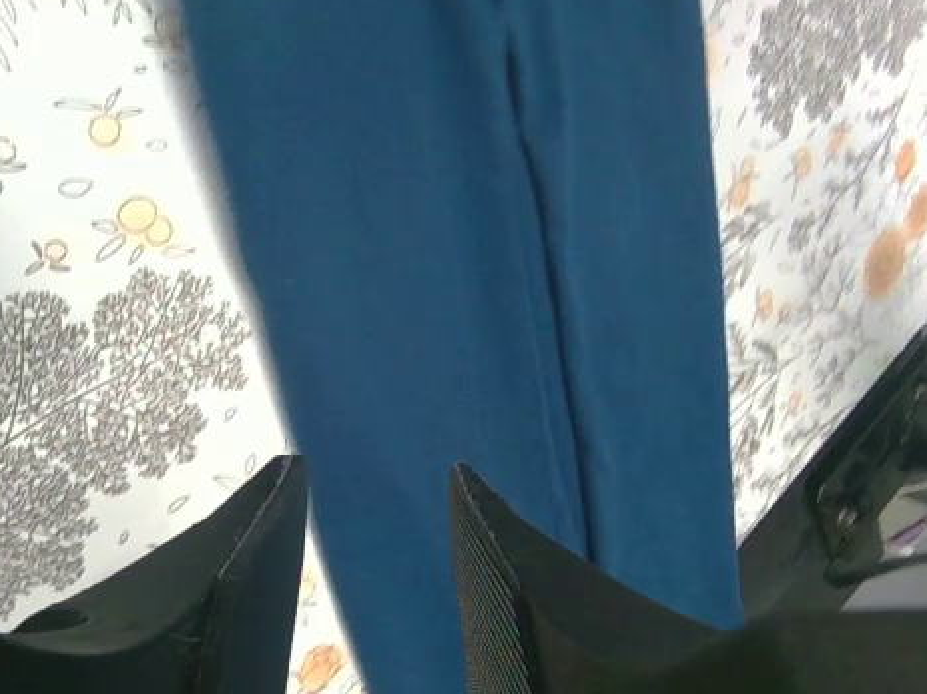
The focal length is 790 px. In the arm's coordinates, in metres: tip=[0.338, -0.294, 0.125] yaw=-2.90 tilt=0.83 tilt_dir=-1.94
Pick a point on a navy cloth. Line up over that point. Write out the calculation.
Navy cloth: pixel (453, 84)
Going straight down, the gripper lands at: (185, 371)
Gap right in the image ≈ 0.093 m
Gap up in the image ≈ 0.088 m
Image right, in the arm's axes = (cos(yaw), sin(yaw)) = (cos(-2.90), sin(-2.90)) = (-0.971, -0.239)
Image up, in the arm's axes = (-sin(yaw), cos(yaw)) = (0.239, -0.971)
Move = gap right × image right + gap up × image up = 0.093 × (-0.971, -0.239) + 0.088 × (0.239, -0.971) = (-0.069, -0.108) m
Target = tip + move = (0.338, -0.294) + (-0.069, -0.108) = (0.269, -0.402) m
Distance to move = √((-0.069)² + (-0.108)²) = 0.128 m
Lined up to begin with (within 0.02 m)? 0.128 ≥ 0.02, so no
